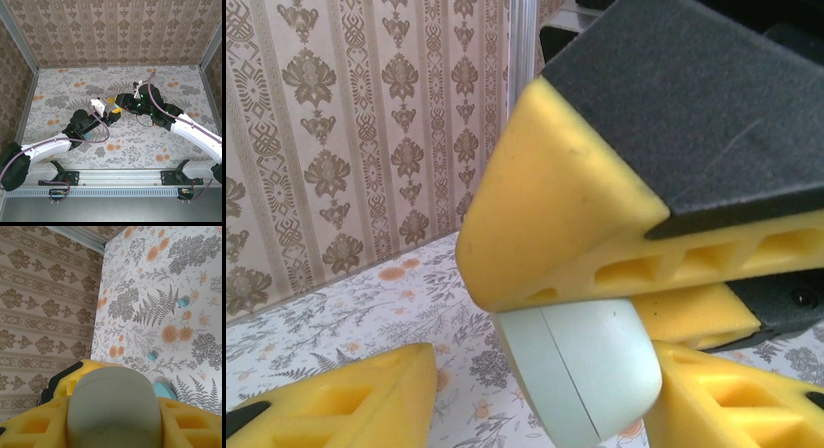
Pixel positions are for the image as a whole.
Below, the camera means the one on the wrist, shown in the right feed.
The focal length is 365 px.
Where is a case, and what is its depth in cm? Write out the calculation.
Pixel: (586, 373)
Edge pixels: (523, 390), (648, 336)
Size in the image = √((648 - 523)² + (390 - 336)²) = 136 px
Physical size ≈ 2.8 cm
Depth = focal length × physical size / size in the image = 365 × 2.8 / 136 = 7.5 cm
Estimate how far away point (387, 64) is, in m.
0.57
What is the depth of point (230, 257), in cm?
47.7
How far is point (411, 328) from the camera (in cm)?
47.7
